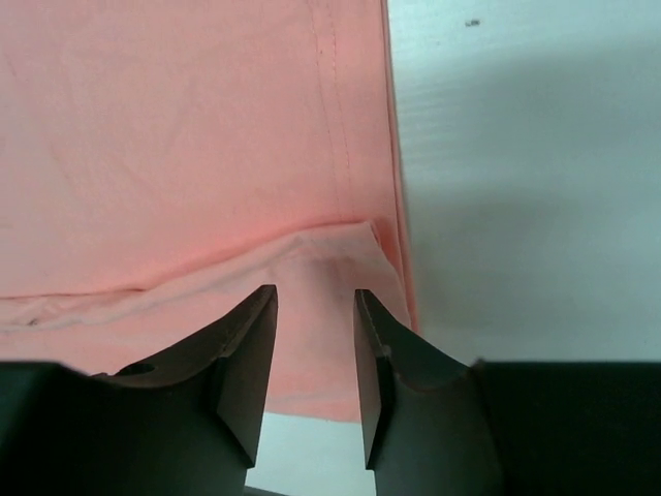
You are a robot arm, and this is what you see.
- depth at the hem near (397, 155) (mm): 152
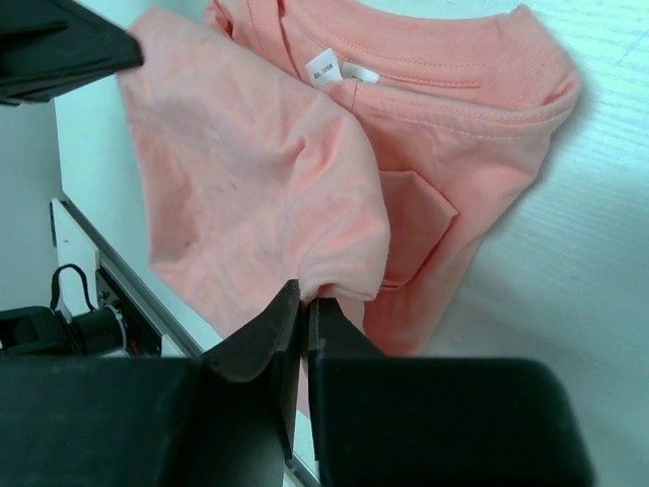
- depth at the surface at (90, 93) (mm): 484
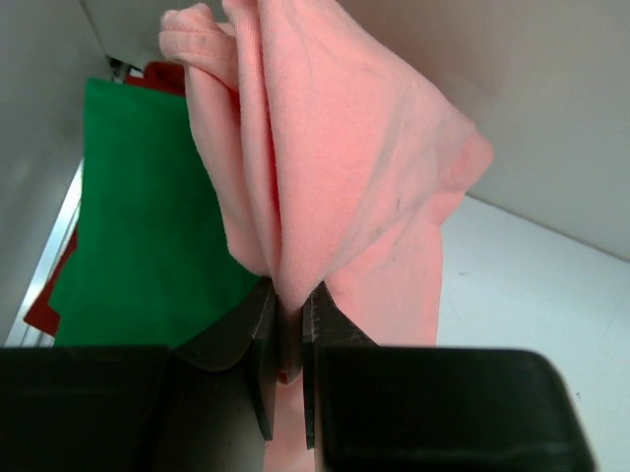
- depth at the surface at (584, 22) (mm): 201
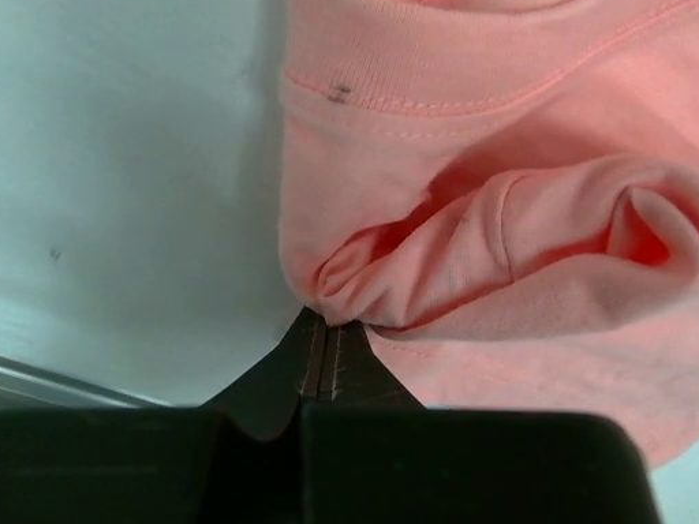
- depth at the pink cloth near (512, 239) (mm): 132
